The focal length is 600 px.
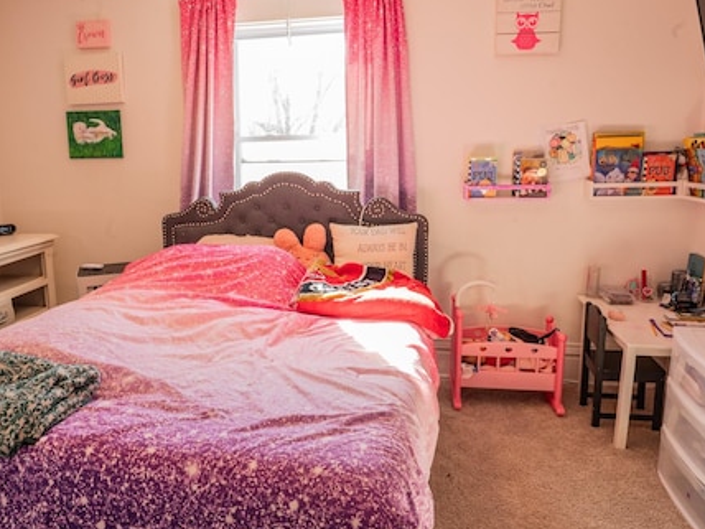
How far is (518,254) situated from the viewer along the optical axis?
3597mm

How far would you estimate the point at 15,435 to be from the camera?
152cm

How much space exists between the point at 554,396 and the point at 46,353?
98.2 inches

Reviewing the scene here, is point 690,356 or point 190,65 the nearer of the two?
point 690,356

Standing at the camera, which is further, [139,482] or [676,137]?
[676,137]

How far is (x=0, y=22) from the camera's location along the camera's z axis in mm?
3688

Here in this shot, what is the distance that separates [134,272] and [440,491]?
187 cm

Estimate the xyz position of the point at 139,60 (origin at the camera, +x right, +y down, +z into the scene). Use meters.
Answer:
(-1.33, -1.28, 3.62)

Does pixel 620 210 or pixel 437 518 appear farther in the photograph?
pixel 620 210

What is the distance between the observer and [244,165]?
3.78 meters

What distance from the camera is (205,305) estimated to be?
2.74m

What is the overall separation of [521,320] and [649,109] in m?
1.33

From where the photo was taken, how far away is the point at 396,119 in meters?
3.41

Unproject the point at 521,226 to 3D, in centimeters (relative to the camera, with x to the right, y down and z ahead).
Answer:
(95, -22, 357)

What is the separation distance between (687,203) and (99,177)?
11.4ft

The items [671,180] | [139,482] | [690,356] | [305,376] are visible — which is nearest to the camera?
[139,482]

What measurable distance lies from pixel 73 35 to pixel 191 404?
2.95 meters

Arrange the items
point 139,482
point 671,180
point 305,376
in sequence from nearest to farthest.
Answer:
point 139,482
point 305,376
point 671,180

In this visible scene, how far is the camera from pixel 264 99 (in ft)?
12.0

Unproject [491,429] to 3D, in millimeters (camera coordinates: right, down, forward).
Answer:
(679, 816, 3084)

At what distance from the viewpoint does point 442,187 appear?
3.56 meters

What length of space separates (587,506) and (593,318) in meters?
1.12

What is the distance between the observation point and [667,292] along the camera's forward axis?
11.2 ft
